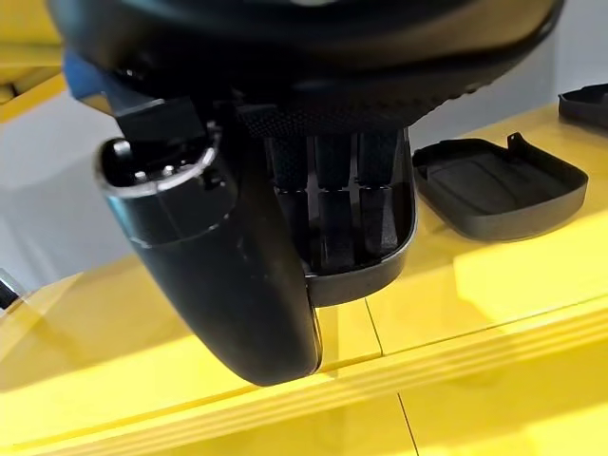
The range from the camera to the point at 287,359 is 107 millimetres.
Looking at the point at 217,255 and the point at 268,382, the one further back is the point at 268,382.
The front-to-back separation from the point at 238,223 back to the point at 351,383 is 170 millimetres.
The distance of the point at 287,359 from the point at 238,223 is about 60 millimetres.
The Euclidean distance from the point at 268,382 to the point at 331,297 measures 42 millimetres.
